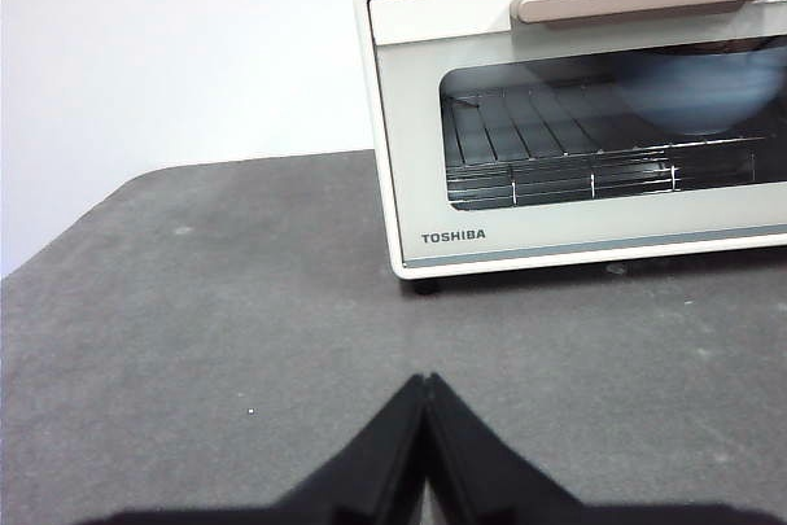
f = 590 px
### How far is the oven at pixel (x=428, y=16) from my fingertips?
It measures 10.1 in.

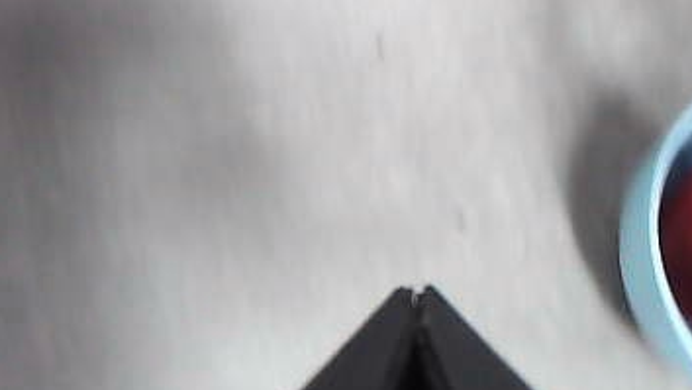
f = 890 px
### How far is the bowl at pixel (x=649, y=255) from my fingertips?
It measures 7.6 in.

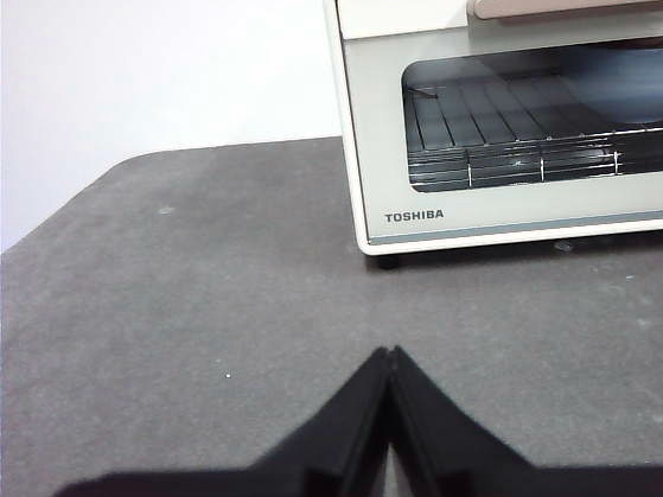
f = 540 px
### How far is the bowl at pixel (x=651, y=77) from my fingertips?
It measures 11.9 in.

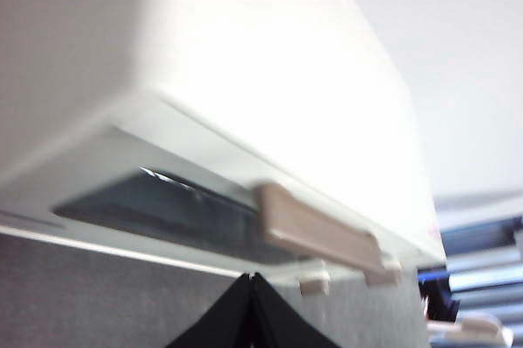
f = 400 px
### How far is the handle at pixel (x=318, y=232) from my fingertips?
It measures 4.0 in.

